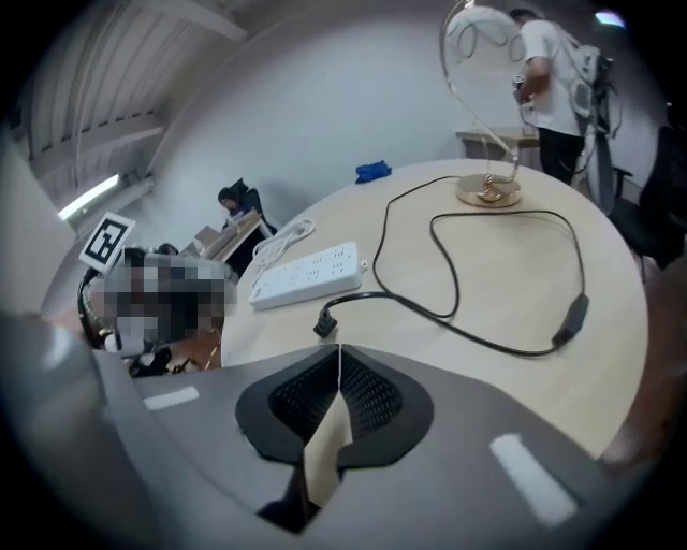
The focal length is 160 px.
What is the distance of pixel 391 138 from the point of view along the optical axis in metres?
1.326

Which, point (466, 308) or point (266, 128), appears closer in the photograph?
point (466, 308)

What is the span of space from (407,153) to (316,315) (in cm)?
188.0

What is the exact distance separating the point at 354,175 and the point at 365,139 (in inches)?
15.63

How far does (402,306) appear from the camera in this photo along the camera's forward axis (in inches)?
7.35

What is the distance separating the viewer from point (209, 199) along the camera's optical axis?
70.96 inches

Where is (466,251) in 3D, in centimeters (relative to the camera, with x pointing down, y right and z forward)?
(-2.8, 17.8, 20.2)

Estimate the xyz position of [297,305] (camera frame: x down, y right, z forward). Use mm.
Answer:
(57, -76, 256)

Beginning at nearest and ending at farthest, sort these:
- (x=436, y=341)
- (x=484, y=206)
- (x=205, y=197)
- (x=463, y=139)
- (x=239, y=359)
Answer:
(x=436, y=341), (x=239, y=359), (x=484, y=206), (x=463, y=139), (x=205, y=197)

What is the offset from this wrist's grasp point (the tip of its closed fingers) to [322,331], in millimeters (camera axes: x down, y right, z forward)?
(18, -18, 76)

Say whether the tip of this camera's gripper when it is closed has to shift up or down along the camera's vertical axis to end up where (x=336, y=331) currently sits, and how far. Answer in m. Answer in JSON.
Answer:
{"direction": "down", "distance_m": 0.023}

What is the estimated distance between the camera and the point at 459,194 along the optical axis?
0.962ft

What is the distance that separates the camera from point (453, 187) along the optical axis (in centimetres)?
35.0

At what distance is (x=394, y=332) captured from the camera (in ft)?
0.548

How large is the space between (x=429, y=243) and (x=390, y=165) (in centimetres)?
169.3

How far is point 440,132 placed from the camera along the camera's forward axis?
121.1cm

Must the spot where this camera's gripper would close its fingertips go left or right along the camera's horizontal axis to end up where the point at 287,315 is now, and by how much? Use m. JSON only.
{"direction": "left", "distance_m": 0.085}

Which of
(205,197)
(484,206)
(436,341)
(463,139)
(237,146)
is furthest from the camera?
(205,197)

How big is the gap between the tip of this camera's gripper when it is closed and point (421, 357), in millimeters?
92

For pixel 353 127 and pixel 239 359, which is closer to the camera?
pixel 239 359

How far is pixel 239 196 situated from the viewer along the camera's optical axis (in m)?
1.431

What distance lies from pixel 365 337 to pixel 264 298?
7.45 inches

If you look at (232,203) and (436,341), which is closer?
(436,341)

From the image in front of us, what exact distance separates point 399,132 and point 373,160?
402mm

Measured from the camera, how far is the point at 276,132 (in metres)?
1.327

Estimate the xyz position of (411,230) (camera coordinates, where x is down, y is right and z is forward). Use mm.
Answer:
(-76, 127, 288)

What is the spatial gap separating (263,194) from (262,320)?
2.026m
